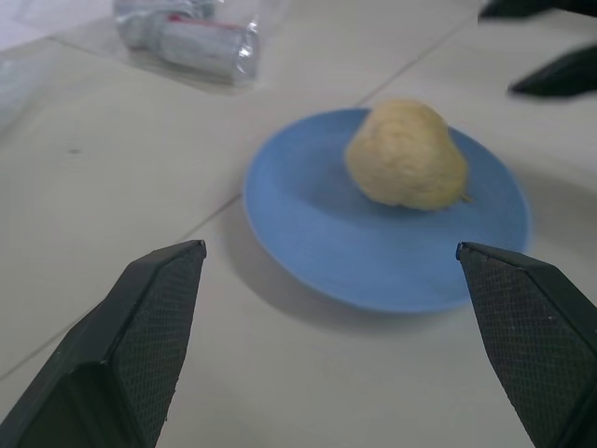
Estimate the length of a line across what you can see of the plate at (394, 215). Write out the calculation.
Real size ≈ 18.0 cm
Edges: (246, 182), (526, 245)
Size in the image = √((526 - 246)² + (245 - 182)²) = 287 px
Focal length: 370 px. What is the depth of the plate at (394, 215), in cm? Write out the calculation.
Depth = focal length × real size / size in the image = 370 × 18.0 / 287 = 23.2 cm
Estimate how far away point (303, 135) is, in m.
0.300
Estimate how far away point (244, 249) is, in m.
0.235
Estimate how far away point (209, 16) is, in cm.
41.0
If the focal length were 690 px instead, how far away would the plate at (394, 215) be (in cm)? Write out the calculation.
Depth = focal length × real size / size in the image = 690 × 18.0 / 287 = 43.3 cm
